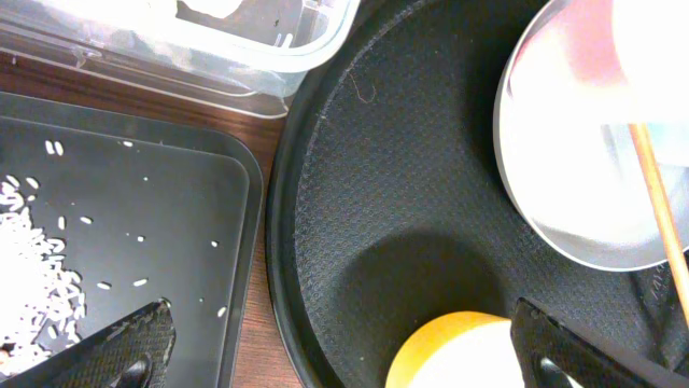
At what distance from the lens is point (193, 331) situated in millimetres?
196

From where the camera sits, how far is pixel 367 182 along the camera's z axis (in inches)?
8.25

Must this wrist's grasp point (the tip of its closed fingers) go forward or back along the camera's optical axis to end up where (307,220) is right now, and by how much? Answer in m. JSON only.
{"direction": "forward", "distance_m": 0.109}

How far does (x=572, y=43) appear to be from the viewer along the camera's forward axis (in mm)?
155

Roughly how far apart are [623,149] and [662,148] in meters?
0.032

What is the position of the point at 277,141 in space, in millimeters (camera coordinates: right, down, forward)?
(-39, -30, 198)

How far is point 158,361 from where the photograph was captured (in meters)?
0.088

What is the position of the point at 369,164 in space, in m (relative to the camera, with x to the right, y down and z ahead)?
(0.014, -0.018, 0.209)

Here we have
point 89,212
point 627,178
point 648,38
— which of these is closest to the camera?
point 648,38

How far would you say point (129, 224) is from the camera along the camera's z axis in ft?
0.612

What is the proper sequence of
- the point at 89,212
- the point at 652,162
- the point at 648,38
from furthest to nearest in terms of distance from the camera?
the point at 652,162 > the point at 89,212 > the point at 648,38

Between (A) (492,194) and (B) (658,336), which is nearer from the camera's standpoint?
(A) (492,194)

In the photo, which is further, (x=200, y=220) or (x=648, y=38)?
(x=200, y=220)

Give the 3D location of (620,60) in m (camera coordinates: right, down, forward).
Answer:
(0.109, -0.053, 0.137)

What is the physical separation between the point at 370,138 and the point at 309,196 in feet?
0.164

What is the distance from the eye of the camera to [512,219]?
22.9 centimetres

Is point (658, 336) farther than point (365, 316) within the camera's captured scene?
Yes

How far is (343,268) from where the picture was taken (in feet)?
0.688

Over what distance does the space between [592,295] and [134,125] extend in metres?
0.311

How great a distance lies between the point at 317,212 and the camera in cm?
20.5

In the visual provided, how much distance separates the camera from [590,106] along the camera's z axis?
6.48 inches

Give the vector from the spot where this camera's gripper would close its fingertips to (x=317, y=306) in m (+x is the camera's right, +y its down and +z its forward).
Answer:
(-0.016, 0.033, 0.112)

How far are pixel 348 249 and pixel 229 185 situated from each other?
77 mm

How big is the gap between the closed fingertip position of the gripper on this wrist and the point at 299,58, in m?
0.074

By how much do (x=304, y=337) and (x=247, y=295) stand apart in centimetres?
4.1

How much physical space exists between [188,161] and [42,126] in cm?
7.2

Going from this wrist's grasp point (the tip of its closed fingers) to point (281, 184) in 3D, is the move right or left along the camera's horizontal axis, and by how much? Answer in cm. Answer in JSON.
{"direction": "left", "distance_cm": 3.4}
